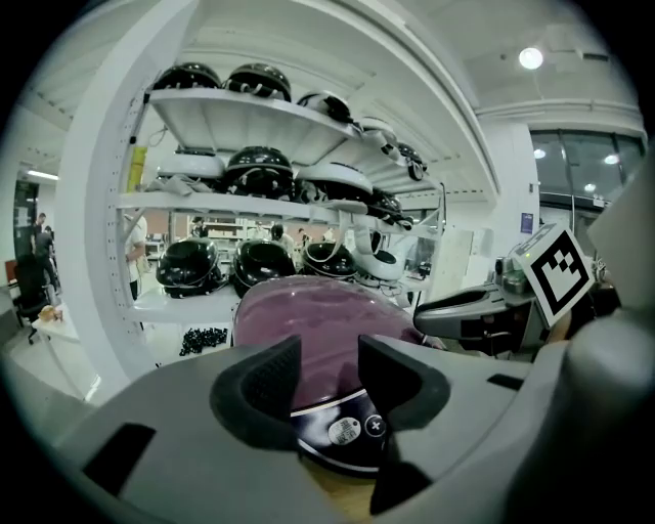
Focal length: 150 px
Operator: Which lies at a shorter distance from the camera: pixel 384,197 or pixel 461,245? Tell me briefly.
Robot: Pixel 384,197, by the look of it.
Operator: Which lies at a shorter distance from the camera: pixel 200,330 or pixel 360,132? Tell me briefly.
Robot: Pixel 360,132, by the look of it.
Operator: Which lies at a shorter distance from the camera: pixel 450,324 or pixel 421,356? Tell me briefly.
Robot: Pixel 421,356, by the look of it.
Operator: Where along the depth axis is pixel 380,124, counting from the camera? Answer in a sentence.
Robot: Its depth is about 0.650 meters.
